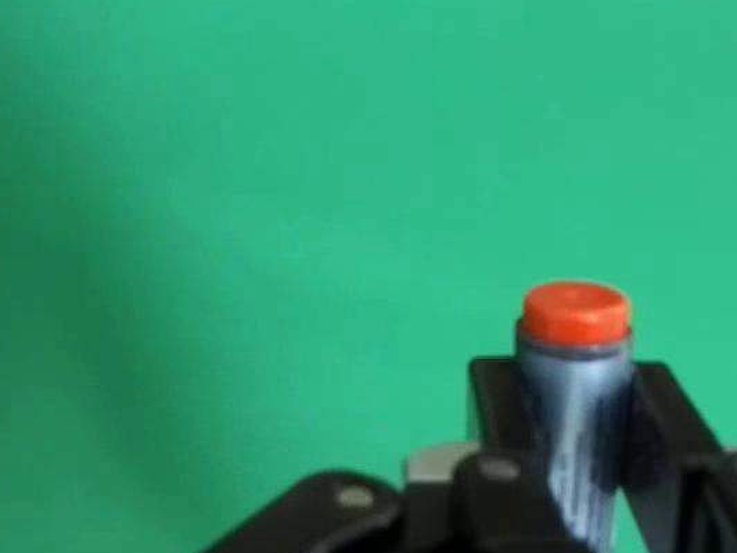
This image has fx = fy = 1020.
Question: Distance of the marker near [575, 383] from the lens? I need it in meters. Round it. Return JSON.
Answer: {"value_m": 0.16}

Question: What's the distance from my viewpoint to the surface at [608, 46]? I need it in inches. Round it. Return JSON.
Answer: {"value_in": 21}

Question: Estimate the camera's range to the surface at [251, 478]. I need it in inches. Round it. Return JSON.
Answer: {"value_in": 15}

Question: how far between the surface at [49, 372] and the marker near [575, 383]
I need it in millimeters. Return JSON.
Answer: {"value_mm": 251}

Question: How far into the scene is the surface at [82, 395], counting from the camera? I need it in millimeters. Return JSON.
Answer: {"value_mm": 364}

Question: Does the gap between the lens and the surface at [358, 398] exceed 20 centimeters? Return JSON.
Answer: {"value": true}

